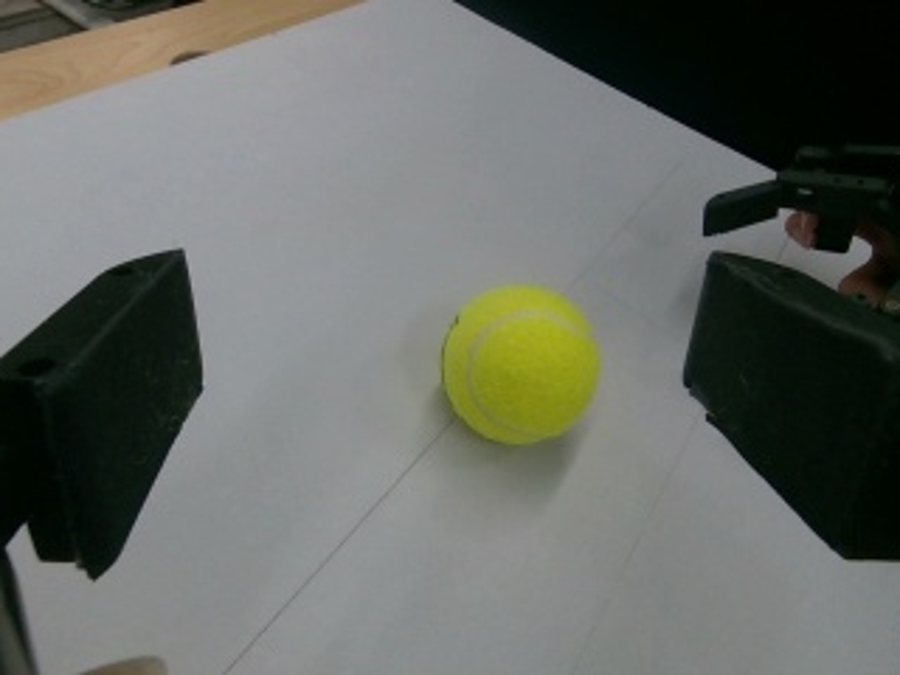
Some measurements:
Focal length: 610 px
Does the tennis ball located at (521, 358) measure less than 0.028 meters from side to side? no
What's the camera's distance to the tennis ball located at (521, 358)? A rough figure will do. 0.23 meters
